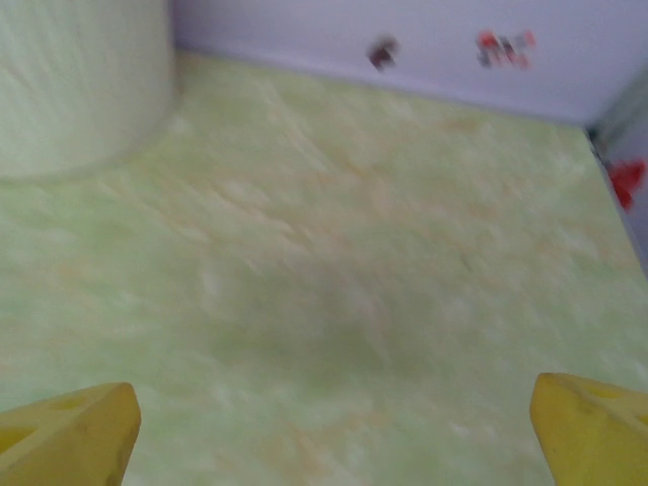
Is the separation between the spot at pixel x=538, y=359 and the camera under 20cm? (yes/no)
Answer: No
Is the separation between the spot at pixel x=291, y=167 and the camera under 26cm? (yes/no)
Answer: No
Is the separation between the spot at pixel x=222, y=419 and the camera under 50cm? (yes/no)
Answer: Yes
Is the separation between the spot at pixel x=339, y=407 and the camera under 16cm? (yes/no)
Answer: No
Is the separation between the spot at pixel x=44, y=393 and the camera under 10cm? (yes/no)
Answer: No
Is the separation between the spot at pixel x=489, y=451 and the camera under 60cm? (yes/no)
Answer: Yes
